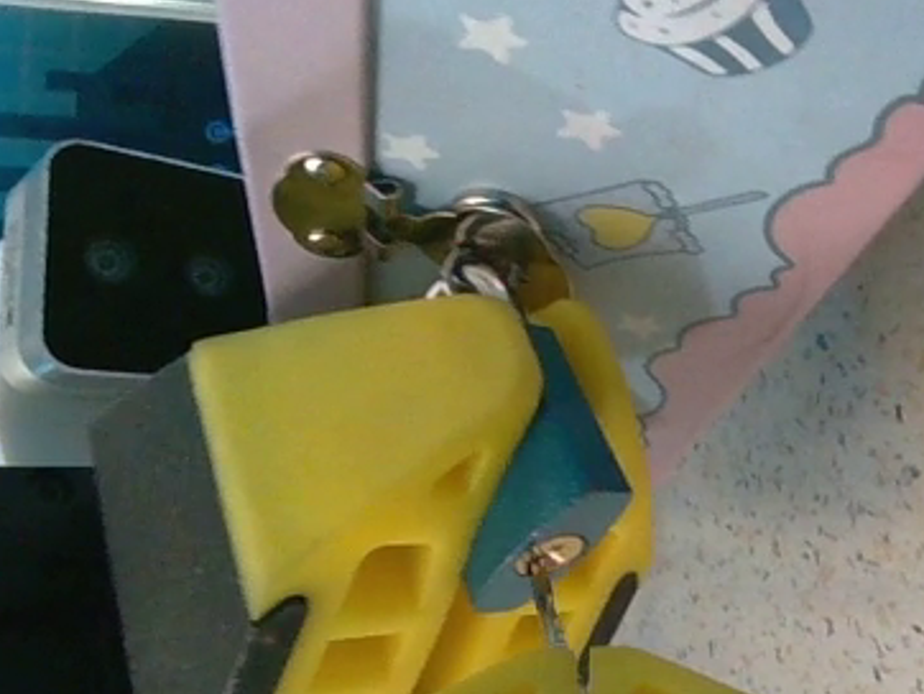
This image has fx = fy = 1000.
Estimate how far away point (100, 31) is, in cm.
79.1
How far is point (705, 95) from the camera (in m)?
0.104
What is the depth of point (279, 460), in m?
0.104
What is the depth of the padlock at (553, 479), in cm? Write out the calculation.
Physical span ≈ 1.4 cm
Endpoints: (505, 467), (626, 498)
Span in the image = √((626 − 505)² + (498 − 467)²) = 125 px
Distance from the camera = focal length × physical span / span in the image = 1000 × 1.4 / 125 = 11.2 cm
